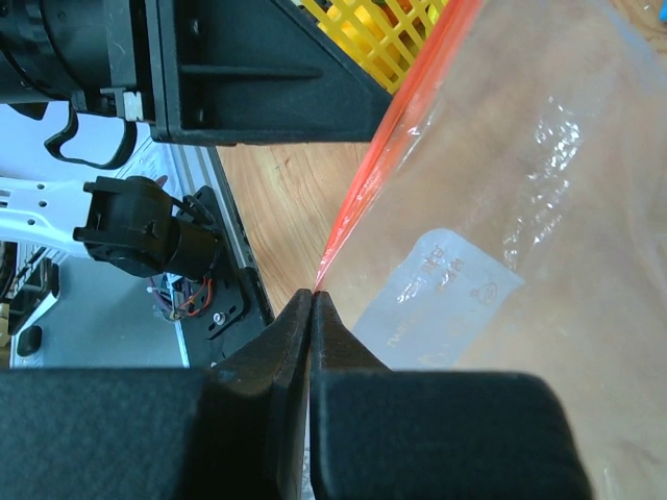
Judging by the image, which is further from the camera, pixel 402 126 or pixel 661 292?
pixel 661 292

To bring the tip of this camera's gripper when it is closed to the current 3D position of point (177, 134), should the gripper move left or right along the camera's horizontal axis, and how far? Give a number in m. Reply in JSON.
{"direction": "left", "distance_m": 0.048}

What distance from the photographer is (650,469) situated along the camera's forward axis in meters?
0.22

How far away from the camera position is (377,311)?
1.141ft

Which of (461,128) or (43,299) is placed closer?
(461,128)

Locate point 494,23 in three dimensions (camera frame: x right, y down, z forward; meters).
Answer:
(0.148, -0.202, 0.361)

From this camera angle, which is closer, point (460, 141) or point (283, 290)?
point (460, 141)

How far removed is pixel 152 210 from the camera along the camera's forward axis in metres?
0.39

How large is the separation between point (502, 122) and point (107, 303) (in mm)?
584

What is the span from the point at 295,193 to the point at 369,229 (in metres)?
0.11

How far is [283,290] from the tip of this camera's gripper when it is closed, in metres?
0.27

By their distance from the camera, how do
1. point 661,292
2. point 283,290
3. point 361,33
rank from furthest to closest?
point 283,290
point 361,33
point 661,292

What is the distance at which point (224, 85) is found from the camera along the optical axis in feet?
0.49

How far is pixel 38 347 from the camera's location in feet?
2.30

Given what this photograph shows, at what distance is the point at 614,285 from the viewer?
0.26 meters

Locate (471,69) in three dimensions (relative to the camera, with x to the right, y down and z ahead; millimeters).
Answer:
(127, -160, 361)

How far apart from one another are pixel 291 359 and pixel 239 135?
0.09m

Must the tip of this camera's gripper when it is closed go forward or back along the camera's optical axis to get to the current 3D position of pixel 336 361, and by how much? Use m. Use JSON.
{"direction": "back", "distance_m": 0.067}

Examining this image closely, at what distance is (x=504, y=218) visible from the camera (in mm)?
308

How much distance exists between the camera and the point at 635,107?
0.28 metres

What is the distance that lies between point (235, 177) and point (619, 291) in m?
0.42

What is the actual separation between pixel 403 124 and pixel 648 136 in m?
0.23

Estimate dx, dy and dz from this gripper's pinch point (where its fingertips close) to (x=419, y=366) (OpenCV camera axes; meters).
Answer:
(0.075, 0.073, 0.164)

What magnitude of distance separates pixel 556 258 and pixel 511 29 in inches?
8.26

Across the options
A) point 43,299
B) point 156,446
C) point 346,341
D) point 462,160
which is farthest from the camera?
point 43,299

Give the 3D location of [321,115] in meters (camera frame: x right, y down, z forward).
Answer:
(-0.003, -0.049, 0.149)

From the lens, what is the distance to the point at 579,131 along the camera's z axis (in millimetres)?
294
